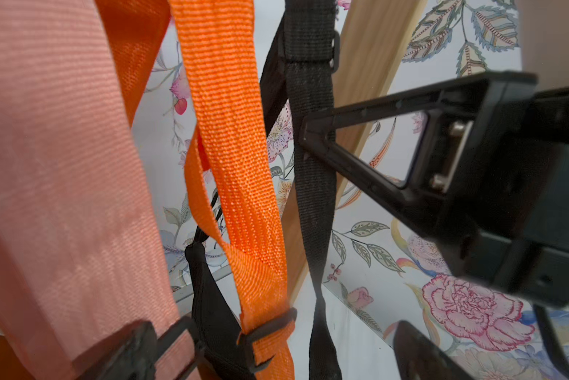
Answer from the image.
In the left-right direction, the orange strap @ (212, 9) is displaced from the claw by 0.019 m left.
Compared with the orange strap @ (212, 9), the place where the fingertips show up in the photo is lower.
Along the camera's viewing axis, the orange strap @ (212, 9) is 0.075 m out.
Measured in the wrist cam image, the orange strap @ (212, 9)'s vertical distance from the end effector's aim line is 0.102 m up.
